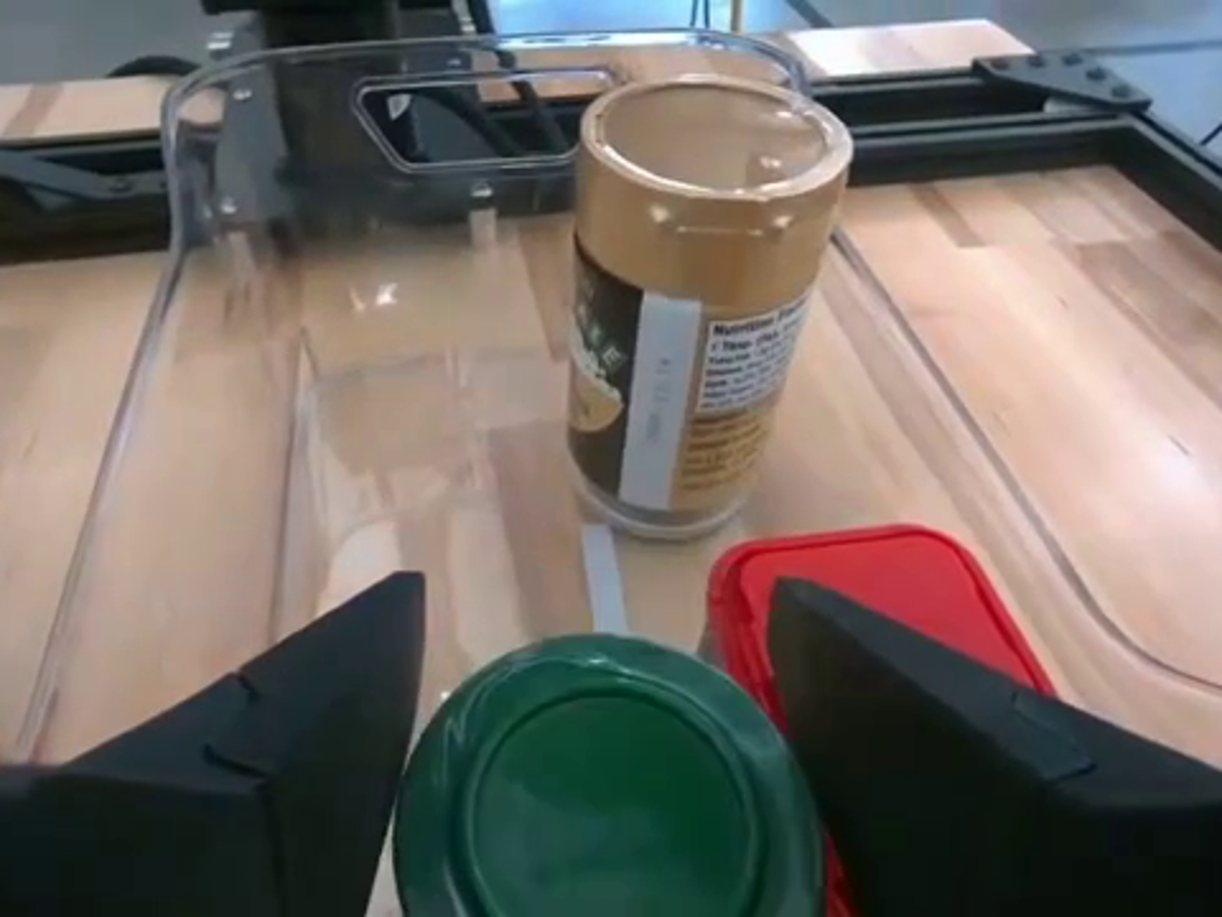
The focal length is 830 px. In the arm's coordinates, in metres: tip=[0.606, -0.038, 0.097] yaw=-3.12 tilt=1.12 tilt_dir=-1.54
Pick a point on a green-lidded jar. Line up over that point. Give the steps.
Green-lidded jar: at (591, 775)
Where the gripper would land: (591, 871)
Error right in the picture ~ -0.005 m
Error up in the picture ~ -0.026 m, ignoring height (the point only appears above the landing spot because of the viewpoint)
Picture right, in the arm's axes = (cos(yaw), sin(yaw)) = (cos(-3.12), sin(-3.12)) = (-1.000, -0.022)
Picture up, in the arm's axes = (-sin(yaw), cos(yaw)) = (0.022, -1.000)
Move = error right * picture right + error up * picture up = -0.005 * (-1.000, -0.022) + (-0.026) * (0.022, -1.000) = (0.004, 0.026) m
New position = tip + move = (0.606, -0.038) + (0.004, 0.026) = (0.610, -0.012) m
Length of the move = sqrt(0.004**2 + 0.026**2) = 0.026 m
Lined up before moving (within 0.02 m)? 0.026 >= 0.02, so no
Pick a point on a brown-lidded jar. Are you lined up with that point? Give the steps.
Brown-lidded jar: at (701, 306)
Where the gripper would land: (591, 871)
Error right in the picture ~ 0.024 m
Error up in the picture ~ 0.086 m
Picture right, in the arm's axes = (cos(yaw), sin(yaw)) = (cos(-3.12), sin(-3.12)) = (-1.000, -0.022)
Picture up, in the arm's axes = (-sin(yaw), cos(yaw)) = (0.022, -1.000)
Move = error right * picture right + error up * picture up = 0.024 * (-1.000, -0.022) + 0.086 * (0.022, -1.000) = (-0.022, -0.087) m
New position = tip + move = (0.606, -0.038) + (-0.022, -0.087) = (0.584, -0.125) m
Length of the move = sqrt((-0.022)**2 + (-0.087)**2) = 0.090 m
Lined up (within 0.02 m)? 0.090 >= 0.02, so no
